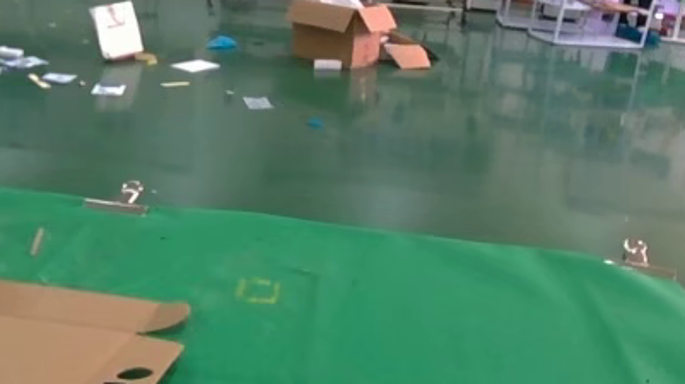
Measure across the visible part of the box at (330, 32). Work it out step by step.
Actual size ≈ 57.6 cm
Opposite edges: (293, 29), (379, 38)
Size in the image = √((379 - 293)² + (38 - 29)²) = 86 px
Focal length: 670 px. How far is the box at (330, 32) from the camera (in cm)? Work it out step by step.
Distance from the camera = focal length · actual size / size in the image = 670 · 57.6 / 86 = 448.7 cm
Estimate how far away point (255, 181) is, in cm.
270.4
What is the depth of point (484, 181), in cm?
291.4
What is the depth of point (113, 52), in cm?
413.1
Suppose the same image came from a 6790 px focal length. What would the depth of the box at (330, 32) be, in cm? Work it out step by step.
Distance from the camera = focal length · actual size / size in the image = 6790 · 57.6 / 86 = 4547.7 cm
